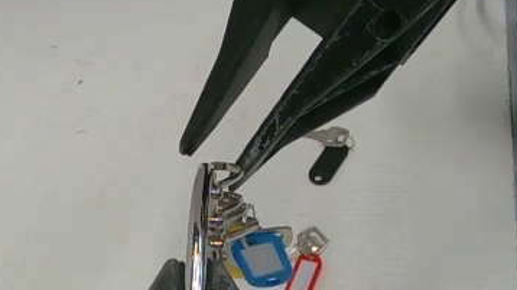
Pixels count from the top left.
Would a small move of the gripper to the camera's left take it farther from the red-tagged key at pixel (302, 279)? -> Yes
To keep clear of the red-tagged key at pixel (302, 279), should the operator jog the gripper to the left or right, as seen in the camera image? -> Left
